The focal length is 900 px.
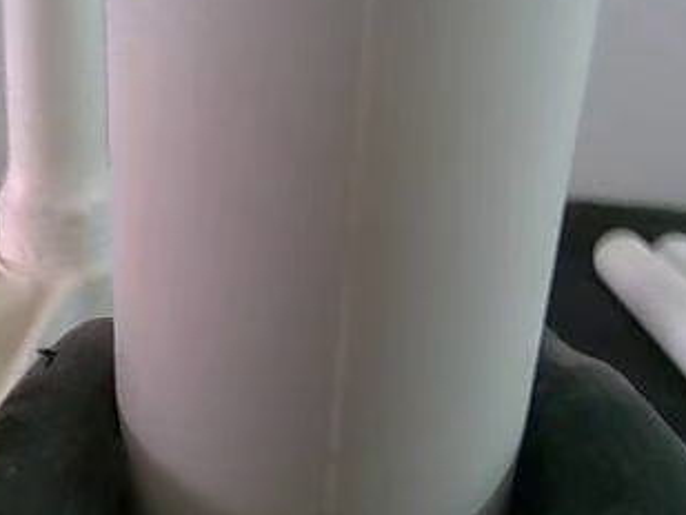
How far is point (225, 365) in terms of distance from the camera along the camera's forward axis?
0.201ft

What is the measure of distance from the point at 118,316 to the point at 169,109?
1.8cm

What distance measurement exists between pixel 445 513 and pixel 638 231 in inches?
19.15

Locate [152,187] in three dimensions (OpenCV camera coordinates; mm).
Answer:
(-14, -5, 62)

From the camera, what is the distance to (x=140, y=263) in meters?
0.064

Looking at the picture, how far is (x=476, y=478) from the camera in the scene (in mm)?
67

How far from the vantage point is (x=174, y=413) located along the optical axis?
6.4cm

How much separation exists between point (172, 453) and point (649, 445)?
1.38 inches

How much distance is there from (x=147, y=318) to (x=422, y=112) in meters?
0.025

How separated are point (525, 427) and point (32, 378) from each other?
4.1 centimetres

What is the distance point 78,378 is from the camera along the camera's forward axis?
7.2 centimetres

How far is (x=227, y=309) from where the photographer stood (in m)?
0.060

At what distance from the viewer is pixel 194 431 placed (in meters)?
0.064

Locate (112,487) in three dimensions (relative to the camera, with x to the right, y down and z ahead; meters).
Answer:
(-0.018, 0.018, 0.066)

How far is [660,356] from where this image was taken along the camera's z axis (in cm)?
40.4

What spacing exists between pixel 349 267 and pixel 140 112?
1.9cm

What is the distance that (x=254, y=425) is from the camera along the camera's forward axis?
6.2cm

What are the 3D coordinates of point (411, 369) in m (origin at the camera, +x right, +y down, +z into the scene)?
(0.004, 0.008, 0.061)
